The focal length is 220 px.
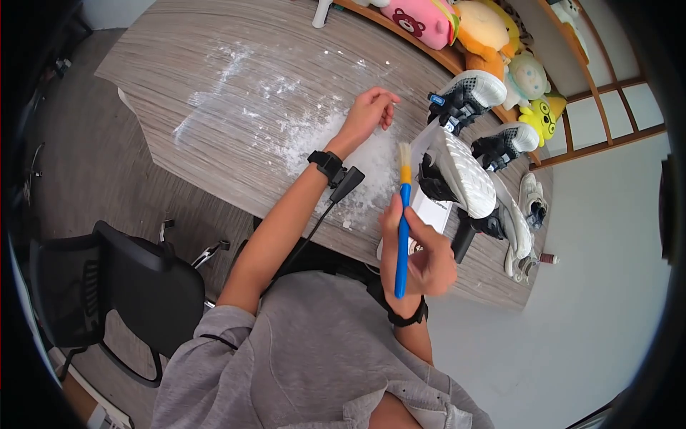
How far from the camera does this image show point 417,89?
46.5 cm

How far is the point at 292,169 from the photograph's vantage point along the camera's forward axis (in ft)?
1.26

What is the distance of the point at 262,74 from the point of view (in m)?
0.36

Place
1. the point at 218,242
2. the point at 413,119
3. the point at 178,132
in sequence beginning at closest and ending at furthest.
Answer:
the point at 178,132, the point at 413,119, the point at 218,242

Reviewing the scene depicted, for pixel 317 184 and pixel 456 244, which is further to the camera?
pixel 456 244

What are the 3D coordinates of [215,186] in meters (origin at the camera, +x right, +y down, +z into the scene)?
(-0.229, -0.043, 0.344)

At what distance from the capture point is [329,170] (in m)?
0.34

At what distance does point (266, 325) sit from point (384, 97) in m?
0.40

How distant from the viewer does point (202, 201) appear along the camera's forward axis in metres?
1.02

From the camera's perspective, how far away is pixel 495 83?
0.22 metres

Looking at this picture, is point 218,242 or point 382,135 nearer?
point 382,135

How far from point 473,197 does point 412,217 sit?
66 millimetres

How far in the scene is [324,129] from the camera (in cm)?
40.0

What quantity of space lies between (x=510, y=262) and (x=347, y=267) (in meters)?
0.53

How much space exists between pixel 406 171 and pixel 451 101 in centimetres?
18.6

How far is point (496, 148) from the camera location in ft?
1.08

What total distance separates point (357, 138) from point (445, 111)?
0.16 metres

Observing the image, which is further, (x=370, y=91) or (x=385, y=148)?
(x=385, y=148)

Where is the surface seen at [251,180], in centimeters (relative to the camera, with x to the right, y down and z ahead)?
(-16.2, -5.2, 36.2)

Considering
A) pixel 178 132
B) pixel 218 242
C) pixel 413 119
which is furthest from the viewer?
pixel 218 242

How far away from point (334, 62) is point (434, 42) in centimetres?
25.8

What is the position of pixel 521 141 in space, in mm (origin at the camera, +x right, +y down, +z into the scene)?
(318, -123, 281)

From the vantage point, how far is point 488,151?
0.34 meters
